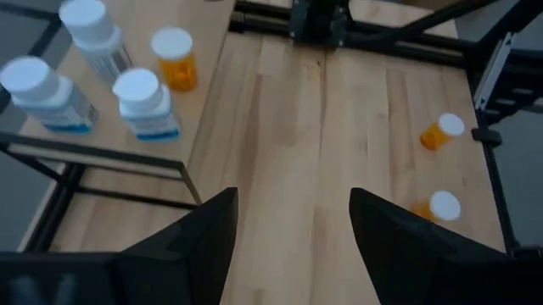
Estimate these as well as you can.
<question>The white bottle seen at [47, 96]: which way does the white round cap seen at [172, 39] have to move to get there, right or left?</question>
<answer>left</answer>
<question>With the white bottle seen at [47, 96] as the fixed target, is the white round cap seen at [172, 39] moved down or up in the image?</question>
<answer>down</answer>
